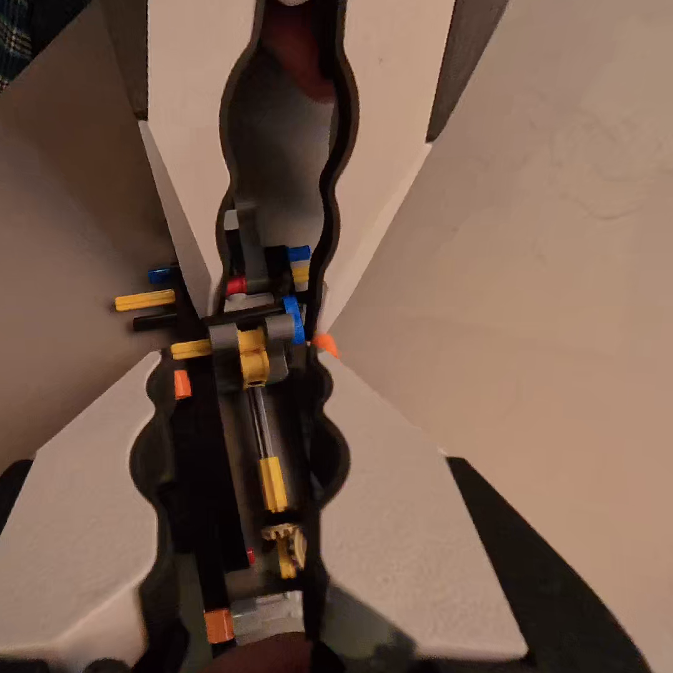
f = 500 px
**Question:** Need depth of the spot at (19, 515) from the camera. Roughly is fine.
**Answer:** ~7 centimetres

**Question:** Is it the spot at (231, 292) or the spot at (17, 652) that's closer to the camera?
**Answer:** the spot at (17, 652)

**Question:** I need the actual distance from the spot at (197, 326) to the spot at (477, 88), not the on-screen one. Roughly is fine.
**Answer:** ~16 centimetres

**Question:** Tell me which of the spot at (326, 152) and the spot at (70, 167) sits nearer to the lens.
**Answer:** the spot at (70, 167)

**Question:** What distance separates the spot at (17, 652) from the spot at (326, 152)? Roughly is fine.
**Answer:** ~19 centimetres

**Question:** How far away from the viewer does the spot at (197, 326) sit? Roughly is fine.
**Answer:** ~17 centimetres

